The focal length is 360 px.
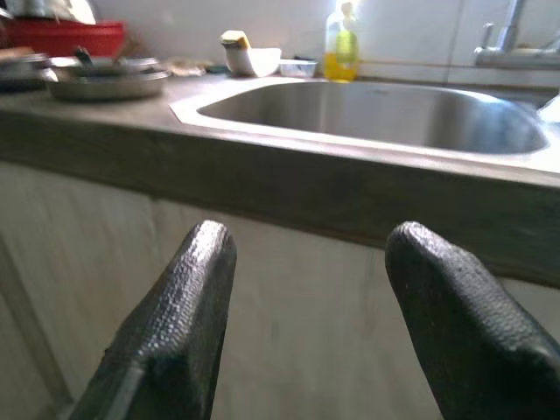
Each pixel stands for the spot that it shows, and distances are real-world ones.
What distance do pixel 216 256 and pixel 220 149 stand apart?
0.895ft

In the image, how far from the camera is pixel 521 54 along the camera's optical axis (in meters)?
0.575

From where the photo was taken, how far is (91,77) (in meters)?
0.472

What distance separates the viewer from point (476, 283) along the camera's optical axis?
68mm

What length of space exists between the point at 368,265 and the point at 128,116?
0.321 metres

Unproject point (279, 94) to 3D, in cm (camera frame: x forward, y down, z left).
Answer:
(70.3, -21.7, 0.1)

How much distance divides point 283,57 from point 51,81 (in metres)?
0.507

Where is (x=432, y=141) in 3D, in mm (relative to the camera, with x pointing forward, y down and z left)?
(689, -123, -297)

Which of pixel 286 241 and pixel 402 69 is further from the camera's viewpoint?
pixel 402 69

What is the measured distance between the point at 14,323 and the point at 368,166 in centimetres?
84.9

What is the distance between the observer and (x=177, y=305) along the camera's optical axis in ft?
0.208

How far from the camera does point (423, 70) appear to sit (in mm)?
728

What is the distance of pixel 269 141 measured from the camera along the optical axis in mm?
333

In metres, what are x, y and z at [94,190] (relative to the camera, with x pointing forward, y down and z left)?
(0.469, -0.019, 0.245)

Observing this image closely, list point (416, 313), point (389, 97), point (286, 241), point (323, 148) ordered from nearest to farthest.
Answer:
point (416, 313) → point (323, 148) → point (286, 241) → point (389, 97)

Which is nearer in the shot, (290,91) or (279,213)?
(279,213)

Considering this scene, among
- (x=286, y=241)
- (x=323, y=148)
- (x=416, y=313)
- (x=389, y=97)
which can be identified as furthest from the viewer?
(x=389, y=97)

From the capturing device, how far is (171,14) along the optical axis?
89.9 centimetres

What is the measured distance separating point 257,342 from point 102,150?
30.6 cm

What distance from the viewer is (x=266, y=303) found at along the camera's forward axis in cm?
42.5

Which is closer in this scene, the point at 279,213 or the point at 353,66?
the point at 279,213

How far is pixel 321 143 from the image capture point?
0.326 m

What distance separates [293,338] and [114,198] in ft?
0.950
